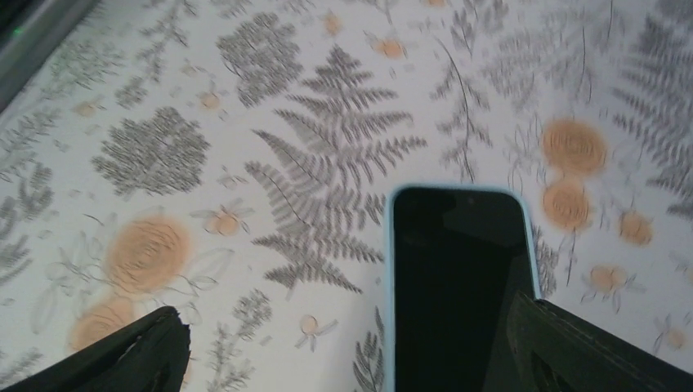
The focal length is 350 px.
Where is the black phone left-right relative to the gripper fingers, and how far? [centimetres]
Right 5.3 cm.
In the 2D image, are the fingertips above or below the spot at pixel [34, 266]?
Below.
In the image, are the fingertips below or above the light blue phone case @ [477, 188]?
Below.
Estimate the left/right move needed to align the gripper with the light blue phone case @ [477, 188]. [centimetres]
Right 6.5 cm.
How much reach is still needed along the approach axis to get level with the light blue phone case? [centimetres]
10.2 cm.
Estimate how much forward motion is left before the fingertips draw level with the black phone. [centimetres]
7.3 cm.
